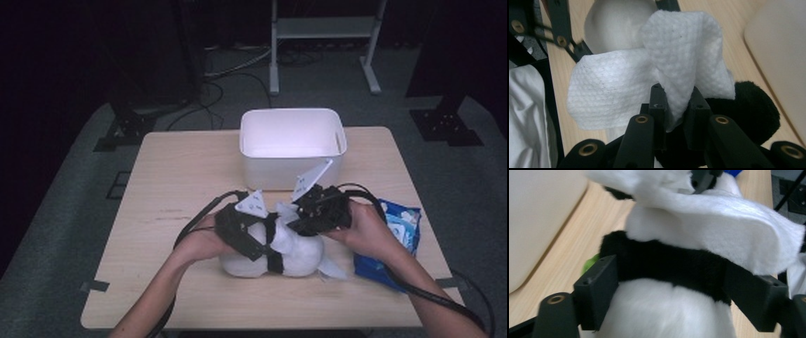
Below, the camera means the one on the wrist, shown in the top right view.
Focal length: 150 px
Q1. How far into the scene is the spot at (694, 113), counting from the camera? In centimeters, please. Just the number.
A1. 7.2

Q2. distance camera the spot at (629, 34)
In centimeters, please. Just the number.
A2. 10.7

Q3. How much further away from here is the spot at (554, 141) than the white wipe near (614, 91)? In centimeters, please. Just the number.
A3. 20.8

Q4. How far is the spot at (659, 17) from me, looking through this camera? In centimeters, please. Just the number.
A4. 7.1

